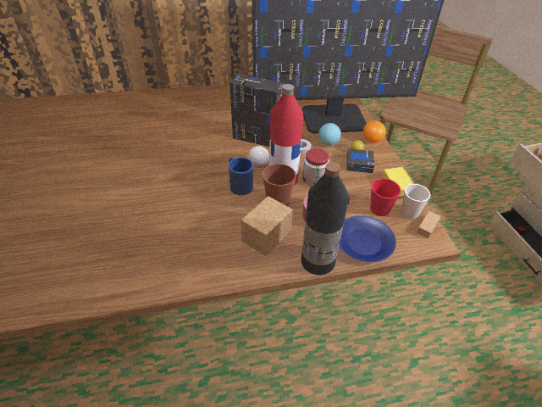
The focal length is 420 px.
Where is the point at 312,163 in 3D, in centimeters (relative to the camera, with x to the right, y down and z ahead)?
(12.2, -11.5, 118.6)

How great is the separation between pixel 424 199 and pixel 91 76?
48.80 inches

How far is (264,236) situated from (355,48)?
71.5 centimetres

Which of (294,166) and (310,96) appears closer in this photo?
(294,166)

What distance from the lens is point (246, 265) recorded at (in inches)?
40.91

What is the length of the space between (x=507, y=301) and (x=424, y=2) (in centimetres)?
150.0

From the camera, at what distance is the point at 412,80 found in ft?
4.671

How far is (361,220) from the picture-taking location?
3.720 feet

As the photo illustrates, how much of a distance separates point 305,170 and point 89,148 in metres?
0.693

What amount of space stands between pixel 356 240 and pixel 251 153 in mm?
415

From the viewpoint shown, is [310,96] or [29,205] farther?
[310,96]

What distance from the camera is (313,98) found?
1.436m

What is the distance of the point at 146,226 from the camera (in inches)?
44.35

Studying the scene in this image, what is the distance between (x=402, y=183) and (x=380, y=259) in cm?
29.4

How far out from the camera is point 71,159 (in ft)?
4.320

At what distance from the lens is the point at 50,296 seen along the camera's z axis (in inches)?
38.36

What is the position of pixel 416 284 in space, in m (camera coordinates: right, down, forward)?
(0.735, 0.408, 2.051)

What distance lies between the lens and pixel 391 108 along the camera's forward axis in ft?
7.740

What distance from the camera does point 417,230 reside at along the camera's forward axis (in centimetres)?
111.3

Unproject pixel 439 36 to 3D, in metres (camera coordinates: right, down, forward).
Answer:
(0.944, -0.928, 2.258)
